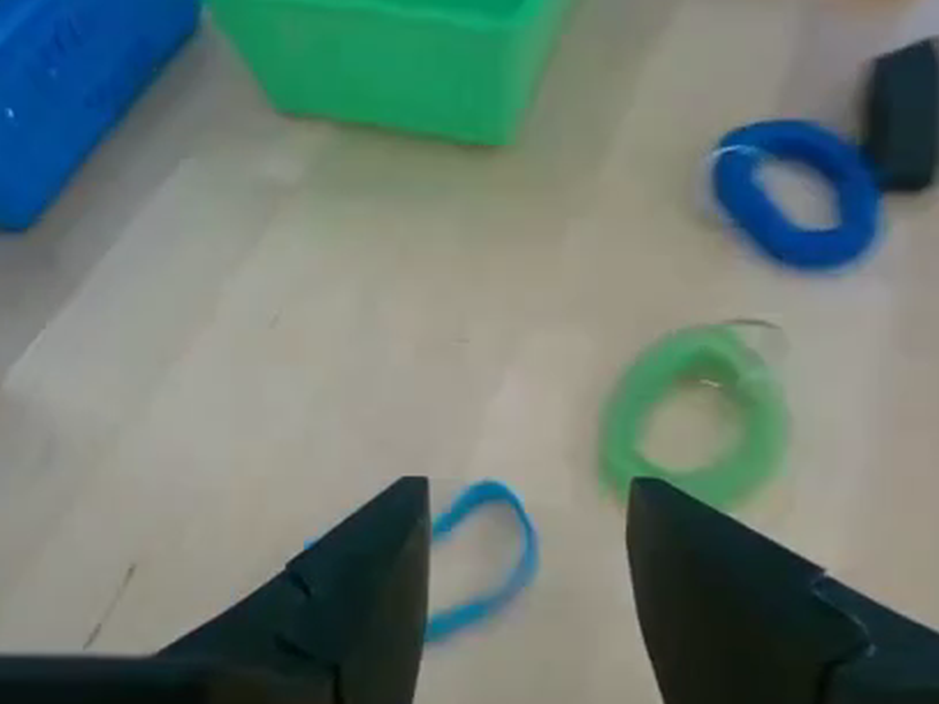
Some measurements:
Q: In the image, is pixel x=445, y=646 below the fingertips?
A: Yes.
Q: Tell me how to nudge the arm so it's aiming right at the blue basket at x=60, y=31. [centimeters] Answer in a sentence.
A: The sideways and vertical offset from the gripper's axis to the blue basket is 13.7 cm to the left and 8.0 cm up.
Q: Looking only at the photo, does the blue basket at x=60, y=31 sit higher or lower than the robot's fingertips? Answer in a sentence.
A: In the photo, the blue basket at x=60, y=31 appears higher than the robot's fingertips.
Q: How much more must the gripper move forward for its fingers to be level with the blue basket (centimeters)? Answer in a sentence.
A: Projected onto the approach axis, the distance from the fingertips to the blue basket comes to 16.1 cm.
